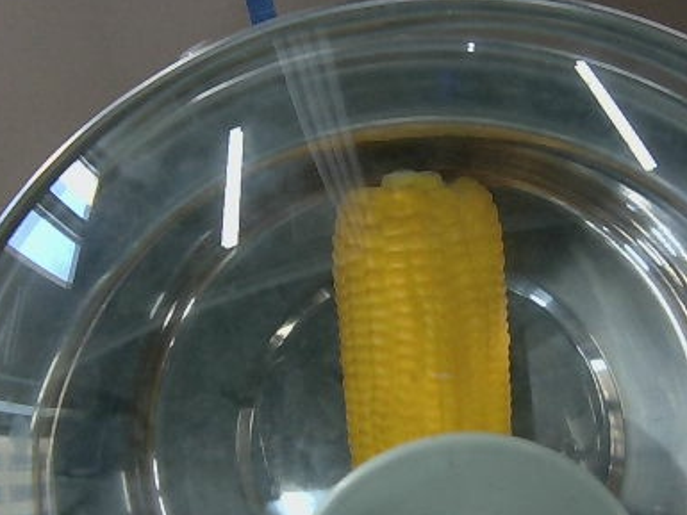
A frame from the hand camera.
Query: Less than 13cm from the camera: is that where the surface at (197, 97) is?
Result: no
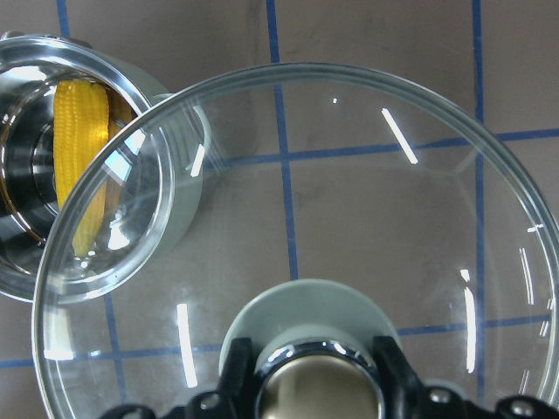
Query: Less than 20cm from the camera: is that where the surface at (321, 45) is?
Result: no
